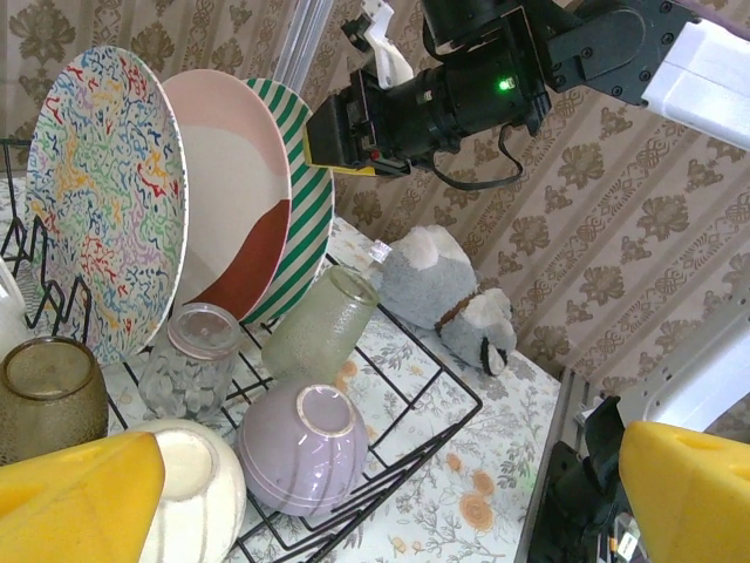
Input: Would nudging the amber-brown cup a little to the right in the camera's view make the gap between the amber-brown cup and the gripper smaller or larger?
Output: smaller
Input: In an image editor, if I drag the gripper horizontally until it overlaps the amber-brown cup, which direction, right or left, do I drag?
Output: left
